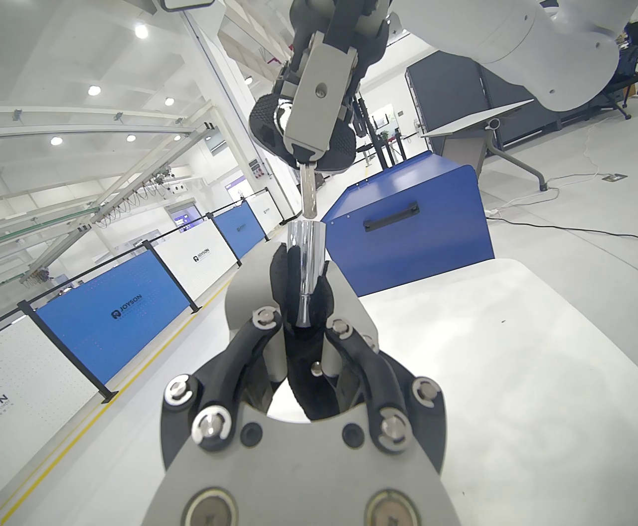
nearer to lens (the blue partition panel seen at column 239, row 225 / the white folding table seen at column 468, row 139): the white folding table
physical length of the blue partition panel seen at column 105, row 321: 134.2 centimetres
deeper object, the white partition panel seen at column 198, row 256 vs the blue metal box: the white partition panel
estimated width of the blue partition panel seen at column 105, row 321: 93.7 centimetres
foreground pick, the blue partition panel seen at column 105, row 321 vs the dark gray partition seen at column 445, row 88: the blue partition panel
